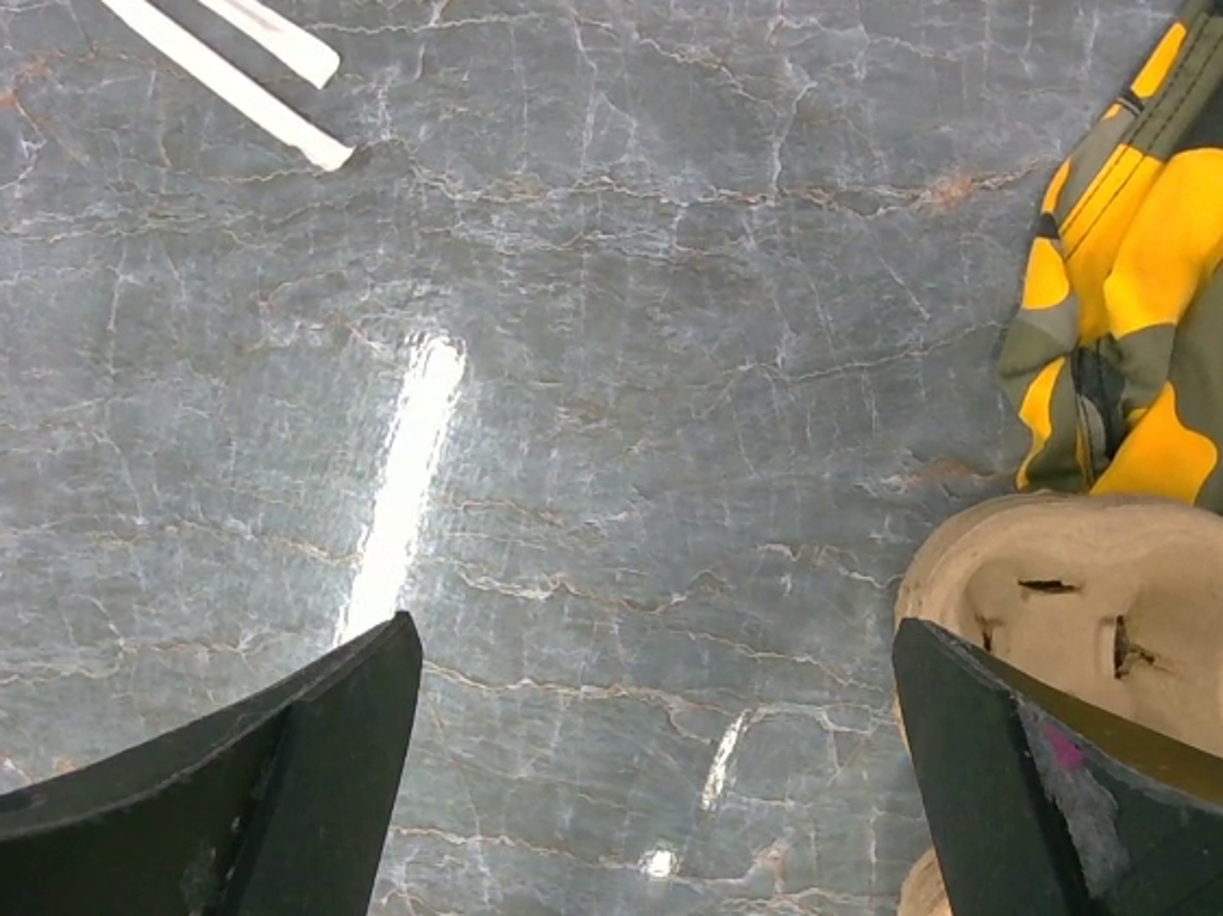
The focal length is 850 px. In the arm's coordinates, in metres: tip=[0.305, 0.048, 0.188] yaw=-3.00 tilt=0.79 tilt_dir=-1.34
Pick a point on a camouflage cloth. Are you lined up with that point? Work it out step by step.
Camouflage cloth: pixel (1184, 353)
Where the gripper would land, going straight down: (700, 541)
Error right in the picture ~ 0.160 m
Error up in the picture ~ 0.065 m
Picture right, in the arm's axes = (cos(yaw), sin(yaw)) = (cos(-3.00), sin(-3.00)) = (-0.990, -0.141)
Picture up, in the arm's axes = (-sin(yaw), cos(yaw)) = (0.141, -0.990)
Move = error right * picture right + error up * picture up = 0.160 * (-0.990, -0.141) + 0.065 * (0.141, -0.990) = (-0.149, -0.087) m
New position = tip + move = (0.305, 0.048) + (-0.149, -0.087) = (0.156, -0.039) m
Length of the move = sqrt((-0.149)**2 + (-0.087)**2) = 0.173 m
Lined up (within 0.02 m)? 0.173 >= 0.02, so no
